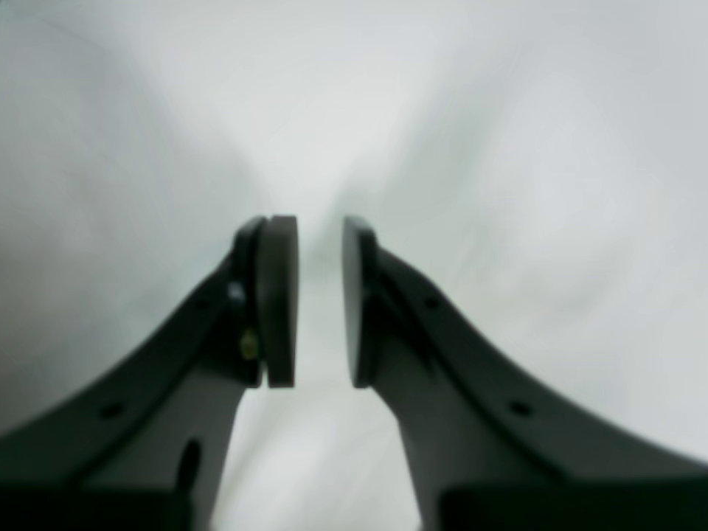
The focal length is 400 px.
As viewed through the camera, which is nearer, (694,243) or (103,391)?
(103,391)

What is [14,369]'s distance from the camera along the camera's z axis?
7.95 inches

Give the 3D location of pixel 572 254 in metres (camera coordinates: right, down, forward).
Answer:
(0.124, -0.007, 0.243)

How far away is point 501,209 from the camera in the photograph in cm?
24.3

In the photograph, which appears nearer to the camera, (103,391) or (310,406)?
(103,391)

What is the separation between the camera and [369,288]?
91 millimetres

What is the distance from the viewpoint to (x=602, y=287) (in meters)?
0.241

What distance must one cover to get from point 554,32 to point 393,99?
0.113m

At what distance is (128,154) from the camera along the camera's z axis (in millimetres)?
225

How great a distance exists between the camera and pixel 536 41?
0.859 ft

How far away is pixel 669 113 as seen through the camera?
262 millimetres

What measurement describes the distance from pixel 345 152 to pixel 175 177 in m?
0.100

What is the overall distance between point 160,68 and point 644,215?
0.300m

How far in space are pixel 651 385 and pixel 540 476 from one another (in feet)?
0.778

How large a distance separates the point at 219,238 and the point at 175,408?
174 mm

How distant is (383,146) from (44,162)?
7.83 inches

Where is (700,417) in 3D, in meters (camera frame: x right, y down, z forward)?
(0.188, 0.083, 0.235)

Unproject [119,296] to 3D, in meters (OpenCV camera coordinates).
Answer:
(-0.131, 0.017, 0.213)

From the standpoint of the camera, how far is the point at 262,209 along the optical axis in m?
0.228

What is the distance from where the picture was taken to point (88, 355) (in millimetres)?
206
